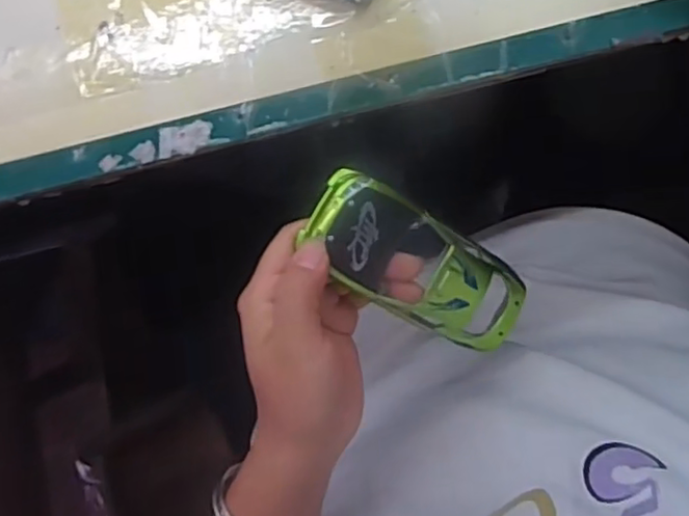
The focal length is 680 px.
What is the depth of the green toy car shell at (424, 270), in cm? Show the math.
Opposite edges: (315, 205), (511, 332)
True size ≈ 11.7 cm
Size in pixels = √((511 − 315)² + (332 − 205)²) = 234 px
Distance = focal length × true size / size in pixels = 680 × 11.7 / 234 = 34.0 cm
